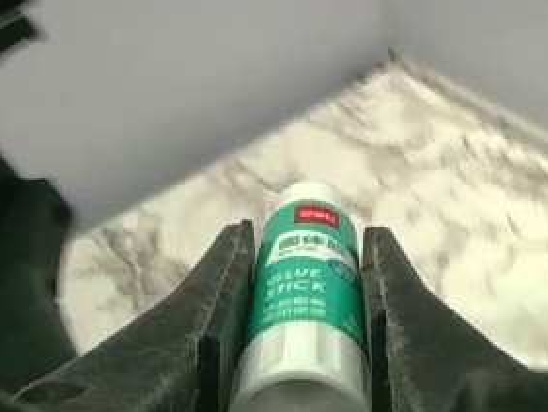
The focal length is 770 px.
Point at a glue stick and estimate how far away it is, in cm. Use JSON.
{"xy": [299, 411], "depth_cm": 9.9}
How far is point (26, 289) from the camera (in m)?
0.215
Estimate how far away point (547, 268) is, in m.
0.616
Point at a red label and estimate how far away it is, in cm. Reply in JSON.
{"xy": [309, 211], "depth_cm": 14.5}
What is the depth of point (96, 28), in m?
0.681
